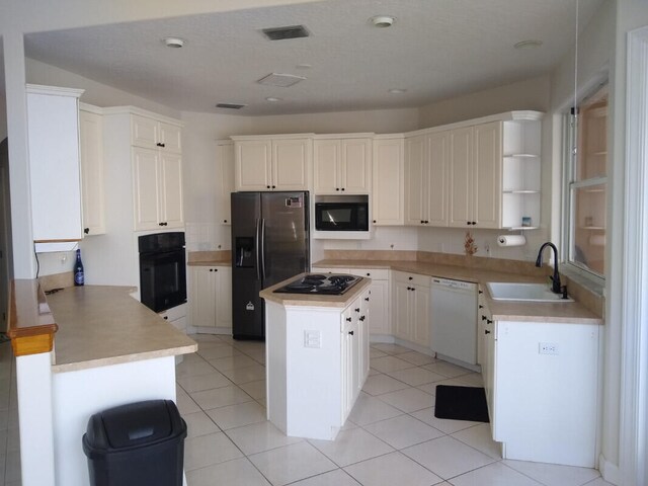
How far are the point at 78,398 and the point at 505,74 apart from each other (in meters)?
4.18

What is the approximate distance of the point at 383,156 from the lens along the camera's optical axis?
5.75 meters

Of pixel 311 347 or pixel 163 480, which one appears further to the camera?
pixel 311 347

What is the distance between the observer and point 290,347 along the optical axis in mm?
3352

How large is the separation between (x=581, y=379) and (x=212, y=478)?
2.21 m

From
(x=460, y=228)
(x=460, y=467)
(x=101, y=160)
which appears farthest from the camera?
(x=460, y=228)

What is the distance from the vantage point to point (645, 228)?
104 inches

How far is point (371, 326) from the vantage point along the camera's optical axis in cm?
566

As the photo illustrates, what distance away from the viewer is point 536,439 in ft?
10.0

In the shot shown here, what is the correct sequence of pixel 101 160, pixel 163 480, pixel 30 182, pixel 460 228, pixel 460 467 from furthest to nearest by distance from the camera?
1. pixel 460 228
2. pixel 101 160
3. pixel 30 182
4. pixel 460 467
5. pixel 163 480

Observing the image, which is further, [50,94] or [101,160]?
[101,160]

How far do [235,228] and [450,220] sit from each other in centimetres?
240

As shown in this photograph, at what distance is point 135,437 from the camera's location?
6.61 feet

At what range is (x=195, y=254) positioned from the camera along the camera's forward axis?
6.29 m

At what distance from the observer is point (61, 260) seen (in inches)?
166

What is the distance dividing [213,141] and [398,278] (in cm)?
288

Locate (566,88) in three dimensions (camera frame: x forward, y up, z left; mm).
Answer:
(3920, 1193, -1874)

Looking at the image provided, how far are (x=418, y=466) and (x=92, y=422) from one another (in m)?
1.89

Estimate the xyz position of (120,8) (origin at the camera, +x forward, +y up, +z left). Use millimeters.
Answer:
(3211, 1484, 1285)

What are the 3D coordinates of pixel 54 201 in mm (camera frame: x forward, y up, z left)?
(3680, 298, 1958)

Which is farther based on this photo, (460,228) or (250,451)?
(460,228)

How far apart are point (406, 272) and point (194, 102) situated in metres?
3.02

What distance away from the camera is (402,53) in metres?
3.90
